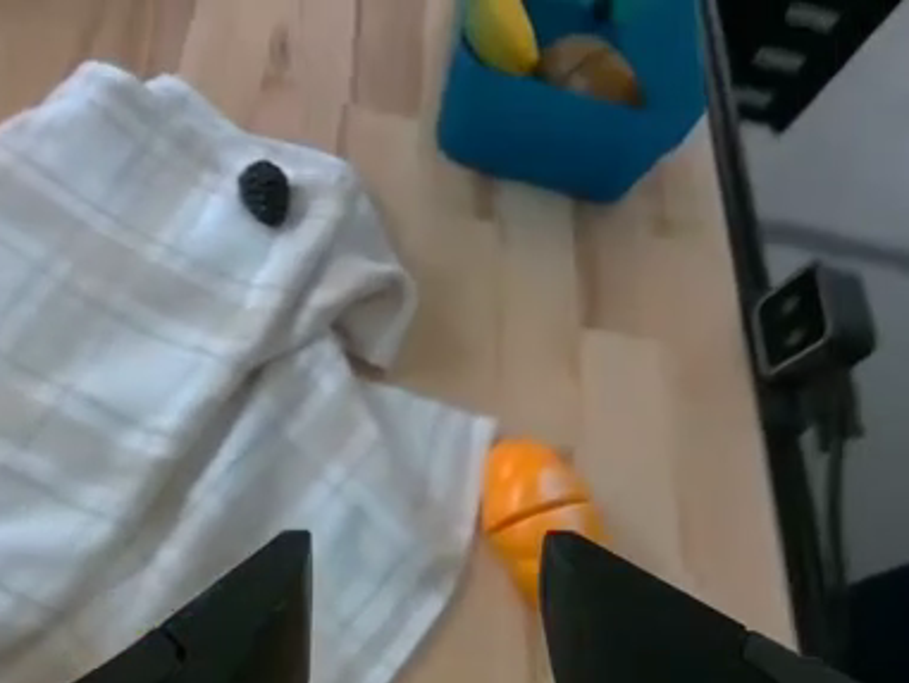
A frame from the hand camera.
Relative to the gripper in the camera image, which side does the dark berry occupy, left or right?
left
Counting pixel columns from the left edge, does the dark berry come before the middle column?
yes
